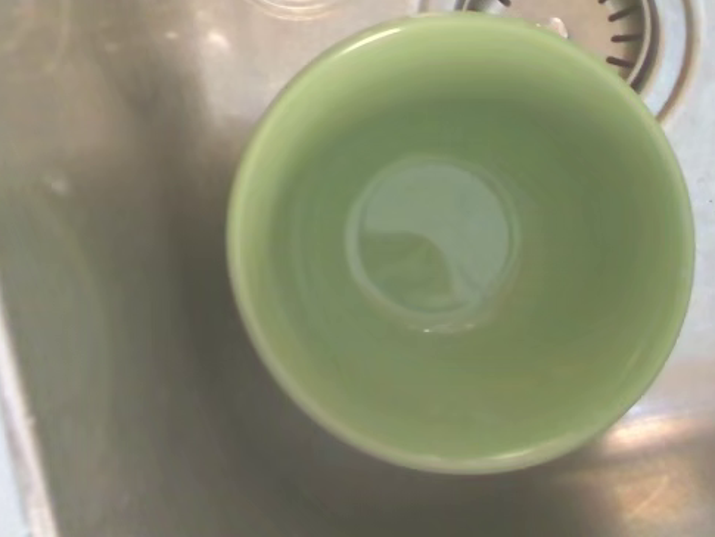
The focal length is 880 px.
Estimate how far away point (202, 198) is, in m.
0.385
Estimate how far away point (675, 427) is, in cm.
38.9
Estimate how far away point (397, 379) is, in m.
0.339
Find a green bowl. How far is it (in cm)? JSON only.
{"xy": [460, 235], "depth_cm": 37.9}
